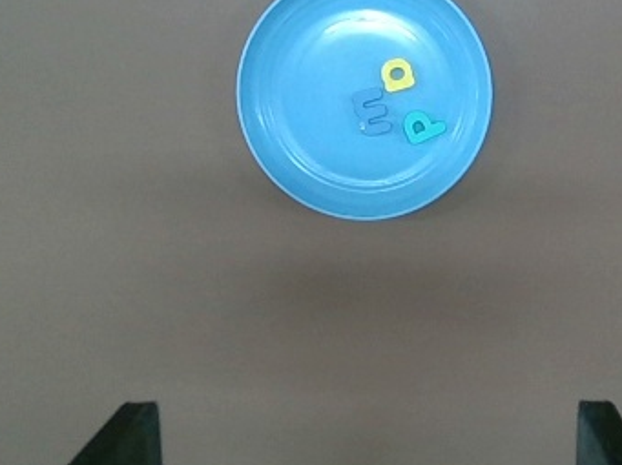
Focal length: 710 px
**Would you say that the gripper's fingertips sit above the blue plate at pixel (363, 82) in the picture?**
No.

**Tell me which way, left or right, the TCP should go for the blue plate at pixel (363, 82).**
For the blue plate at pixel (363, 82), it's left.

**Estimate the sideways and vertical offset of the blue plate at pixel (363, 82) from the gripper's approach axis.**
Go 3.2 cm left and 8.0 cm up.

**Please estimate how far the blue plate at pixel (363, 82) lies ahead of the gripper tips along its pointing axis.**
About 41.0 cm.

